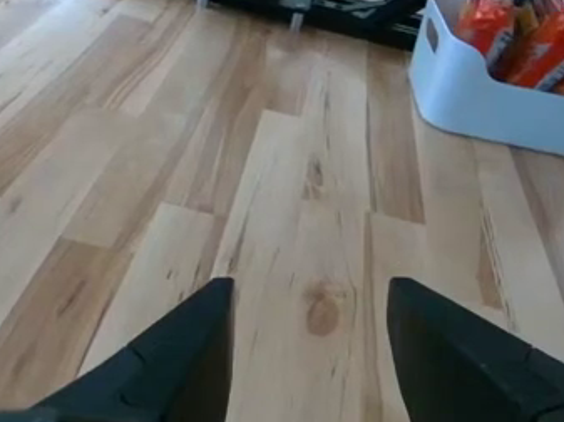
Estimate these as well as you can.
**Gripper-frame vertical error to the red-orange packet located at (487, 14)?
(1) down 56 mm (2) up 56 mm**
(2)

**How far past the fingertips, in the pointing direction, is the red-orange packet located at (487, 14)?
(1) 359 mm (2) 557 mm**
(1)

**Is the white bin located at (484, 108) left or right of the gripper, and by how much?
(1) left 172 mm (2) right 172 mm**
(2)

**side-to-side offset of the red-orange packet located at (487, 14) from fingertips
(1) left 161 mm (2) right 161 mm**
(2)

